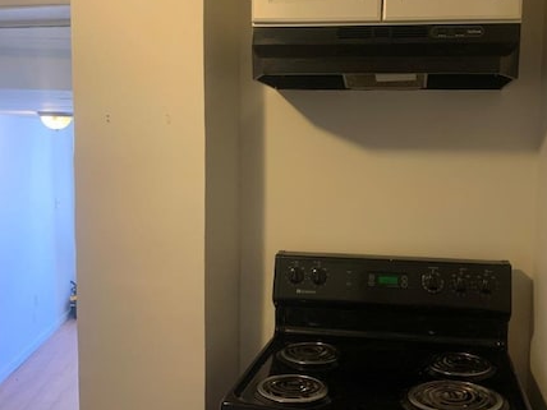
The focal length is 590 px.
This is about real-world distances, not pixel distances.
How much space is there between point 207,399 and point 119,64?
0.99 metres

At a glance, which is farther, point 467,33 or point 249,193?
point 249,193

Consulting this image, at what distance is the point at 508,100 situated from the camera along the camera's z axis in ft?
5.84

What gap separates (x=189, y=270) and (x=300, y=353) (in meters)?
0.40

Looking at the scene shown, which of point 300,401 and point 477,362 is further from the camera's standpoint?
point 477,362

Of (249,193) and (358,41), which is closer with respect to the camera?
(358,41)

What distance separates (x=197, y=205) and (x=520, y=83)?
1.05 meters

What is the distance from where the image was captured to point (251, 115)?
197 centimetres

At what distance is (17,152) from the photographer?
5853mm

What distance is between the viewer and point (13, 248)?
18.5 ft

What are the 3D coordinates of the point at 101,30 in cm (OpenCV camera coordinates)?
(-48, -49, 171)

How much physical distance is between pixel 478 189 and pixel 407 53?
547 mm

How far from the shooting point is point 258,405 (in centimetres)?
137

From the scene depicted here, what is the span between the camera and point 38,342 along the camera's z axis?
6.20 m

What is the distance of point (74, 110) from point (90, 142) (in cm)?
10

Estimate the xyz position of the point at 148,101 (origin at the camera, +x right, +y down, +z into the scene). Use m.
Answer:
(-0.35, -0.29, 1.69)

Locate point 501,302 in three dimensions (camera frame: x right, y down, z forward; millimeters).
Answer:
(678, 289, 1697)

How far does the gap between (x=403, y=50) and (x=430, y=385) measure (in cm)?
87

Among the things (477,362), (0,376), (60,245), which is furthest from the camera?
(60,245)

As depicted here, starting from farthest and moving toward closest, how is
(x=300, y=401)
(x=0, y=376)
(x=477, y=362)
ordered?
(x=0, y=376) → (x=477, y=362) → (x=300, y=401)

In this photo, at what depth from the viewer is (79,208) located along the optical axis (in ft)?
5.82

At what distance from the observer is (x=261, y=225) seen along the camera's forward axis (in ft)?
6.58

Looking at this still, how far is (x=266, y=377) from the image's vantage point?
1565 millimetres
